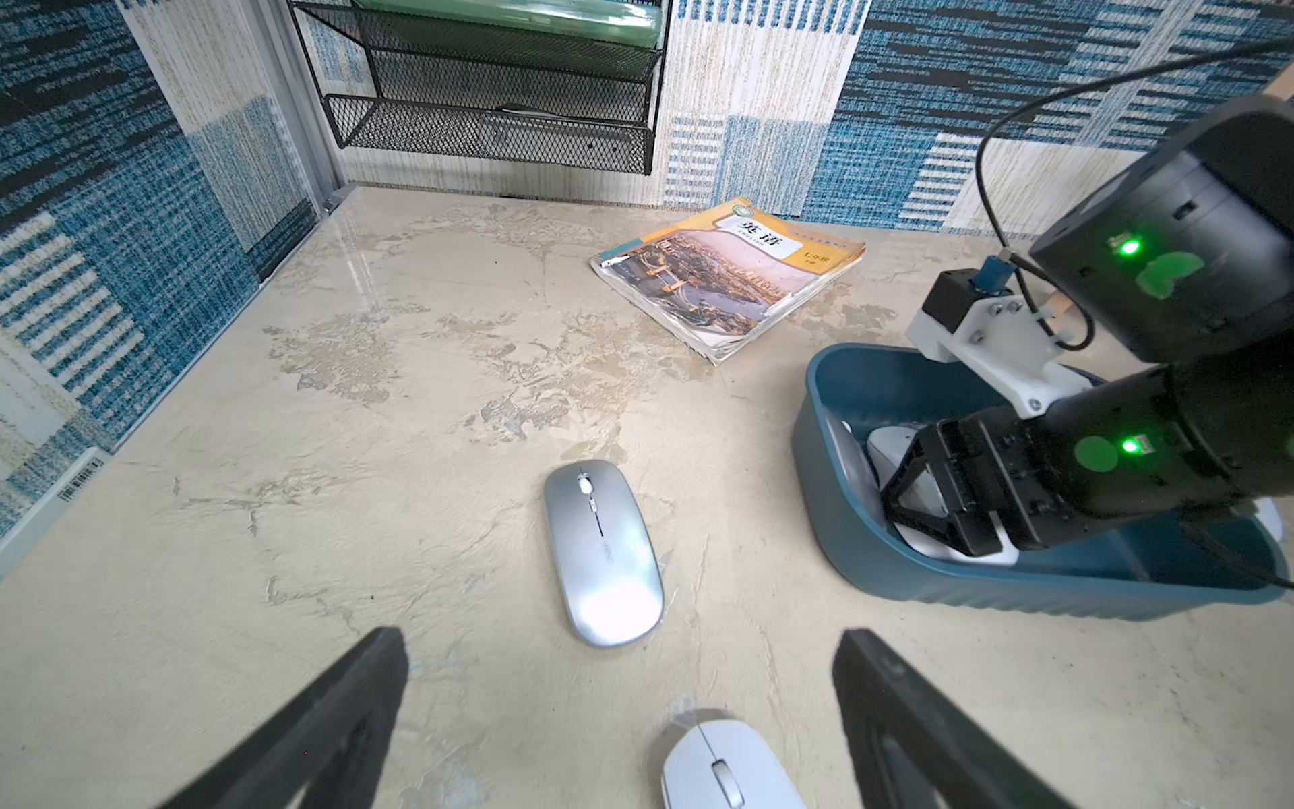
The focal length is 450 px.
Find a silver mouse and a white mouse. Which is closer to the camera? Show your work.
Silver mouse: pixel (604, 554), depth ≈ 25.3 cm
White mouse: pixel (725, 770), depth ≈ 19.6 cm
Compare the depths: 19.6 < 25.3
Closer to the camera: white mouse
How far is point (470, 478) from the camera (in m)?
0.305
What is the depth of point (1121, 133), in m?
0.552
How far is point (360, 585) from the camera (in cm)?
25.5
